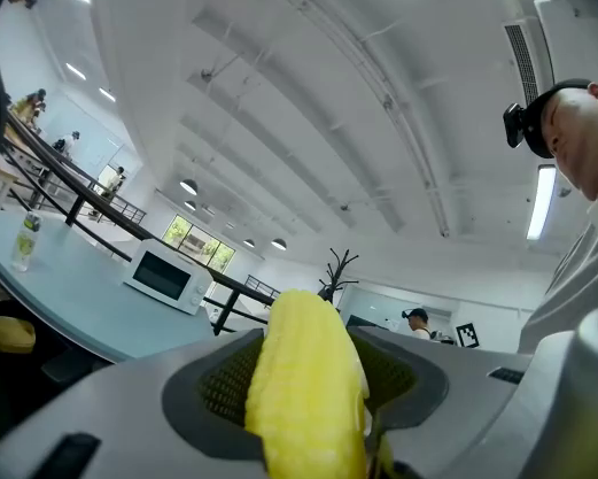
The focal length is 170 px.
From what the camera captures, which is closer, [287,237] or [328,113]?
[328,113]

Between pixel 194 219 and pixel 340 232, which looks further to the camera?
pixel 194 219

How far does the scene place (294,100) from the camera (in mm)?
2181

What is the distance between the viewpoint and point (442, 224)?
104.84 inches

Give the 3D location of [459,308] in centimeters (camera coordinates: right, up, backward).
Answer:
(379.6, -161.2, -301.9)

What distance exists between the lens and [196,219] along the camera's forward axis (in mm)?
6515

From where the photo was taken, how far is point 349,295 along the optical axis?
18.120 ft

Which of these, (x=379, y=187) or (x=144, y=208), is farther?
(x=144, y=208)

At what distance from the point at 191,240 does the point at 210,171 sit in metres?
2.926

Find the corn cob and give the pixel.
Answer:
[305,411]

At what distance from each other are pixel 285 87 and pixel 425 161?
7.233ft

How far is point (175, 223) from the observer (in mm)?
6165

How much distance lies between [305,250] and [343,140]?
4.255m

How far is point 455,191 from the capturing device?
2.074m

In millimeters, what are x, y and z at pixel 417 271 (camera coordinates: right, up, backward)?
(2588, -695, -3315)

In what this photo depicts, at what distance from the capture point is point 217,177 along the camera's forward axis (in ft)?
17.838

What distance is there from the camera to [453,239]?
2.780m

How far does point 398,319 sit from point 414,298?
2.543 feet
